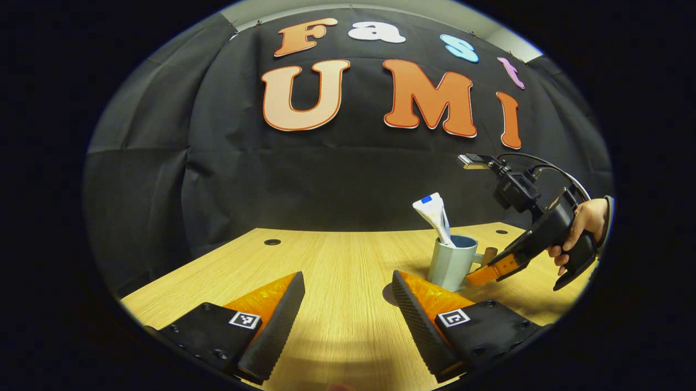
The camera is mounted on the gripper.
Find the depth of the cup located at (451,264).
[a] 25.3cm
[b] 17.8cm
[a] 25.3cm
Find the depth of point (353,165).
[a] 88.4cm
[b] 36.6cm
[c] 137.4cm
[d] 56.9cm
[d] 56.9cm
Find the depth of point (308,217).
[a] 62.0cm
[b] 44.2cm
[a] 62.0cm
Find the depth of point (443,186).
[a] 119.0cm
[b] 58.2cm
[b] 58.2cm
